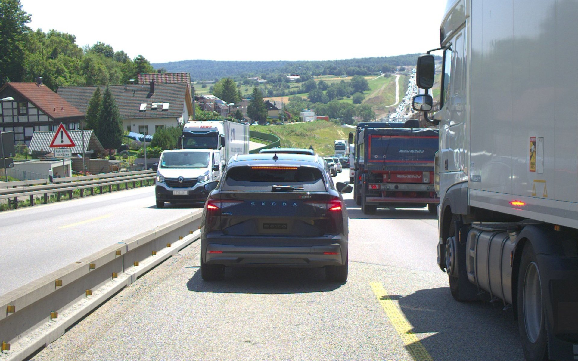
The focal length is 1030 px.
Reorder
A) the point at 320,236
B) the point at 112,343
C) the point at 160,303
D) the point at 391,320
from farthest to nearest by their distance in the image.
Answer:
the point at 320,236
the point at 160,303
the point at 391,320
the point at 112,343

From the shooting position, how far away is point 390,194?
97.4ft

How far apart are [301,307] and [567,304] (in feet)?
14.6

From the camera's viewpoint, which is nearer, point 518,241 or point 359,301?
point 518,241

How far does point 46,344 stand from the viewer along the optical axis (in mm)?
8032

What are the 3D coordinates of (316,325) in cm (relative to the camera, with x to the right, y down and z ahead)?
(28, 138, 963)

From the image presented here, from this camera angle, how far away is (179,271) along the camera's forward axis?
14204 millimetres

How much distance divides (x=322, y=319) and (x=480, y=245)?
173cm

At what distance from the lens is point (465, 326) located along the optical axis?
9.57 m

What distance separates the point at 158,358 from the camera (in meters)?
7.97

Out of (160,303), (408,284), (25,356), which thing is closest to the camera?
(25,356)

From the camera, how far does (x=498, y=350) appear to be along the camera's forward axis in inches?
334

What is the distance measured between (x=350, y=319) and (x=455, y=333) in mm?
1257

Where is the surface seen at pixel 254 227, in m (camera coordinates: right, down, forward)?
(-0.37, 0.57, 11.75)

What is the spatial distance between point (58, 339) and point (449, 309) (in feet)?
13.9

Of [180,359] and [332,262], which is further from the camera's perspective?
[332,262]

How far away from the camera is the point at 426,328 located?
9.47 meters

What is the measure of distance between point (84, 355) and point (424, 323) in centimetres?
334

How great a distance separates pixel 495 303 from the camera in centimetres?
1013

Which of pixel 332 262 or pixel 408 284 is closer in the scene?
pixel 332 262

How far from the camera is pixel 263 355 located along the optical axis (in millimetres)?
8183

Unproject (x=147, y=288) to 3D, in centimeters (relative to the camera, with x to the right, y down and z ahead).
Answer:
(-164, 132, 1220)

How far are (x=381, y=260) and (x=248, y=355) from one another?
26.3ft
